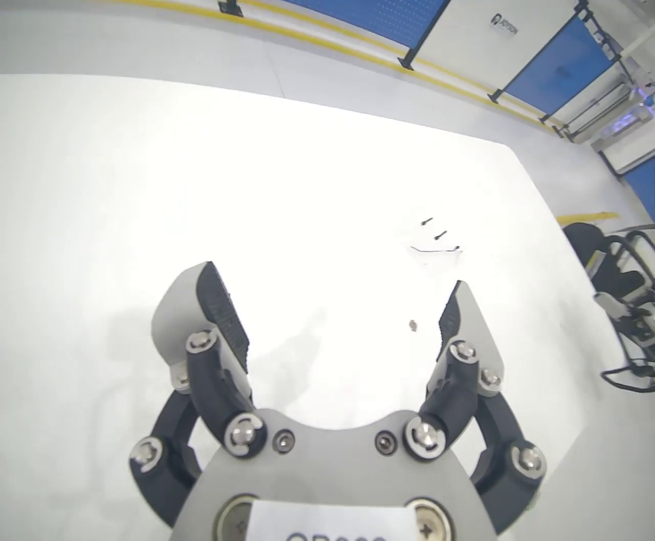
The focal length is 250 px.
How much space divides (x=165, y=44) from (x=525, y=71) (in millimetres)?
3367

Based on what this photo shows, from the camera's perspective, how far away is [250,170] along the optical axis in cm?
27.8

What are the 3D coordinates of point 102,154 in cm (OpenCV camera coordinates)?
(-21.8, -10.9, 21.6)

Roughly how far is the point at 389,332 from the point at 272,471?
0.231m

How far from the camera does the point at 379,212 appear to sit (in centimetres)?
33.6

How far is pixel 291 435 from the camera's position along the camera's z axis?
0.198 feet

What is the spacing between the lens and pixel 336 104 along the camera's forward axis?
1.452 meters

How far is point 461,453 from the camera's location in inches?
9.57

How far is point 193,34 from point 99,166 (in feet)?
5.101

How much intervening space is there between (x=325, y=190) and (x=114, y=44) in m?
1.424

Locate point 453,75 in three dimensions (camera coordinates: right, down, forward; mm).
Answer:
(1210, -1988, 2374)

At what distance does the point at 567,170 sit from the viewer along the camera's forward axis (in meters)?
2.870

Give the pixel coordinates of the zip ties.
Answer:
(434, 247)

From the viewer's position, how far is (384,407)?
23.2 cm

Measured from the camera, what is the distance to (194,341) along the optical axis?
0.268 ft

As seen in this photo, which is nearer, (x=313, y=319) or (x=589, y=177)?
(x=313, y=319)

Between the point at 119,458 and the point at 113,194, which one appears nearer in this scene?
the point at 119,458

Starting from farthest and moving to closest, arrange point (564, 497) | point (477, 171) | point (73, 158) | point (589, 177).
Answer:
1. point (589, 177)
2. point (477, 171)
3. point (564, 497)
4. point (73, 158)
